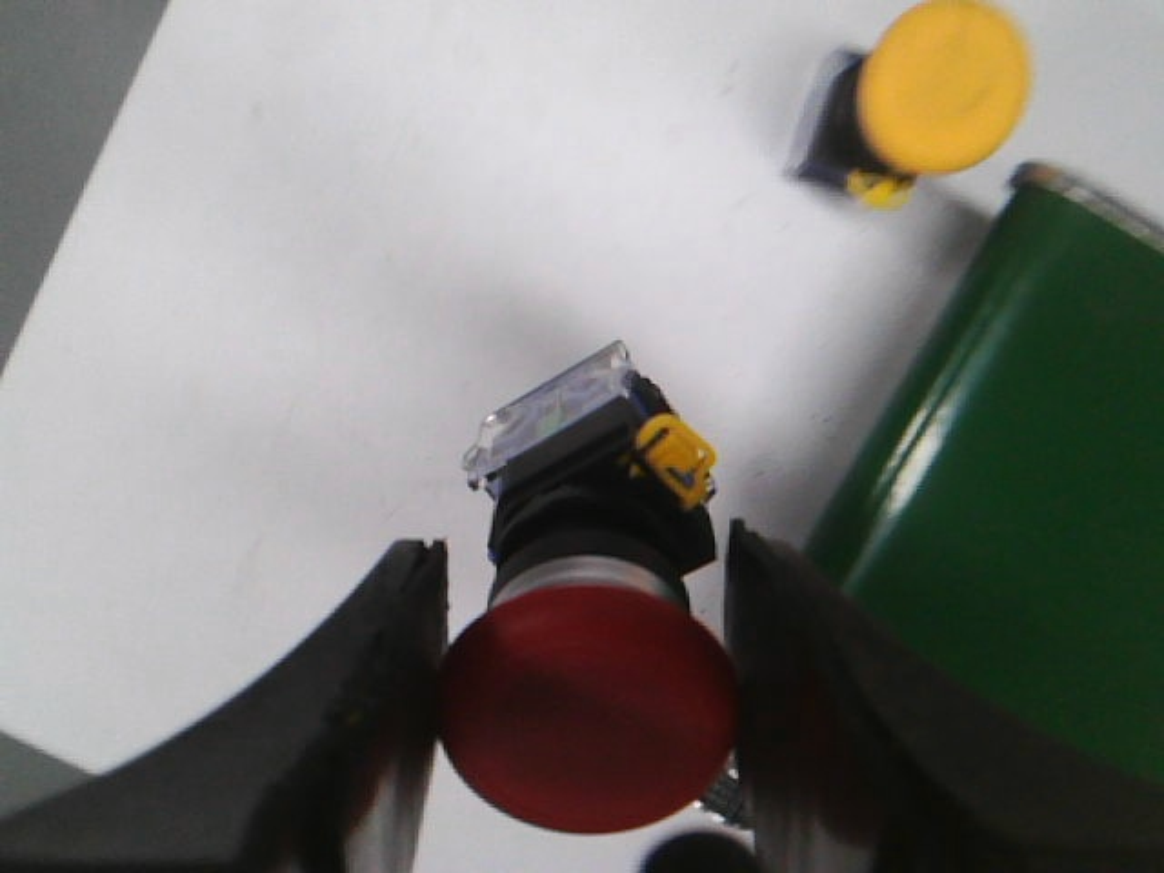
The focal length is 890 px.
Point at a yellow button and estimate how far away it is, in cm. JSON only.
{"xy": [941, 88], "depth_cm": 20.5}
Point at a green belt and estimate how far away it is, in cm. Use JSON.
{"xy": [1019, 530], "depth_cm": 22.7}
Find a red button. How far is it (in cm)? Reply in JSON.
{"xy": [586, 702], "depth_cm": 10.9}
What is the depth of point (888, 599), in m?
0.229
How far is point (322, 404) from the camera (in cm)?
28.6
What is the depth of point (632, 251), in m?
0.283
